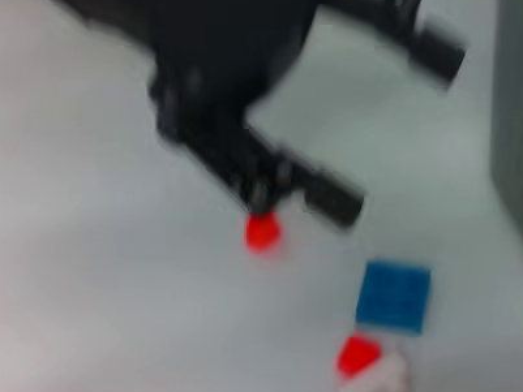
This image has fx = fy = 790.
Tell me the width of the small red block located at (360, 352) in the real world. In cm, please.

2.1 centimetres

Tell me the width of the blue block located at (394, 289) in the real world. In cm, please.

3.1 centimetres

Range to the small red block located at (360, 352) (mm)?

359 millimetres

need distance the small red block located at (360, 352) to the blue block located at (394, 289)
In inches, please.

1.4 inches

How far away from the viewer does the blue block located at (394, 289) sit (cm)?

37.8 centimetres

